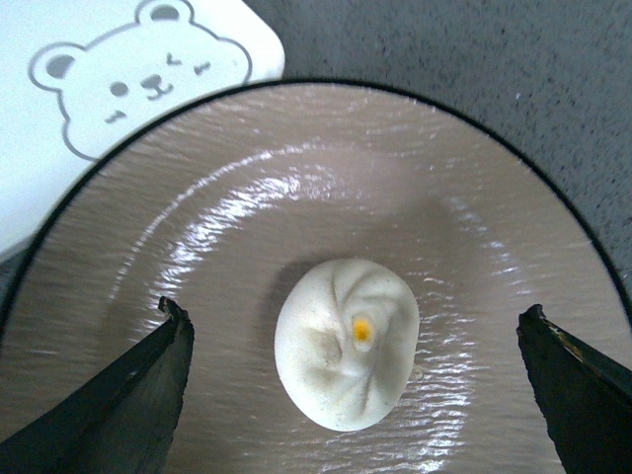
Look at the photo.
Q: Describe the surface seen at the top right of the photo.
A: dark grey, speckled surface
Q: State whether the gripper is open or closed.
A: open
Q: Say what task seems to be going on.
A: picking up or placing a toy-like bun
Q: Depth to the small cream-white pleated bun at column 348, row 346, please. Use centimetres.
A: 12.5 centimetres
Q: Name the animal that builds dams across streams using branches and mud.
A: the beaver
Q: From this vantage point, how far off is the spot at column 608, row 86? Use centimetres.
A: 23.6 centimetres
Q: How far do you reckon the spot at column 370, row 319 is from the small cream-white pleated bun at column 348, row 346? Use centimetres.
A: 1.1 centimetres
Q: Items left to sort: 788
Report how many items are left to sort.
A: There are 788 items left to sort.
